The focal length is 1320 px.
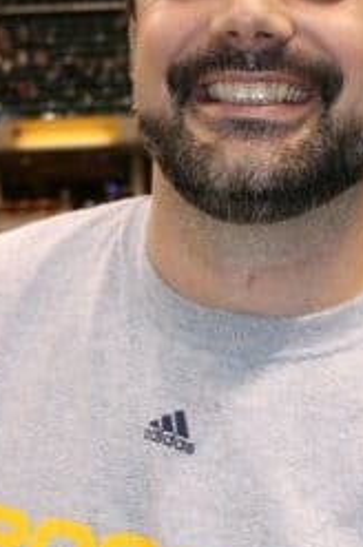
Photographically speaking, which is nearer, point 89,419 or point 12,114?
point 89,419

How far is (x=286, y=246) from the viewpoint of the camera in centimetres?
131

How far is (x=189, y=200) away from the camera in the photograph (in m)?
1.31

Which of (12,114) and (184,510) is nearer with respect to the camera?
(184,510)

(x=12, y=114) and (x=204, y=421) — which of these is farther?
(x=12, y=114)

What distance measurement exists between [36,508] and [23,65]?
91.4 ft

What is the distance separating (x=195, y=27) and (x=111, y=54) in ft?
91.5

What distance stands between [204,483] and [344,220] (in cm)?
30

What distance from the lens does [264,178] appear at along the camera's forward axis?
128 centimetres

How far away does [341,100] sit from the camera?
4.30 ft

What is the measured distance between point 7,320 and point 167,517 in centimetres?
32

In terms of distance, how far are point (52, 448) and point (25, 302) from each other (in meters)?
0.19

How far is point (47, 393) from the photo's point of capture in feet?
4.45

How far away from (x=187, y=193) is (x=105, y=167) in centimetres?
2828

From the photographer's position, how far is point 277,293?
1.31 metres

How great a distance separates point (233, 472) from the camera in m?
1.24

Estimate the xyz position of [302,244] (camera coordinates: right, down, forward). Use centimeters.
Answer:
(12, -3, 131)

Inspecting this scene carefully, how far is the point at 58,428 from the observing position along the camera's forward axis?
133cm

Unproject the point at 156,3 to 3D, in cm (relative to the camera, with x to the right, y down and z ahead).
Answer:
(-3, -28, 136)

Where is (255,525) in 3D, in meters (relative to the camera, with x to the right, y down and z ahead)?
(0.07, 0.23, 1.21)

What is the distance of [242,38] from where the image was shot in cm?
130
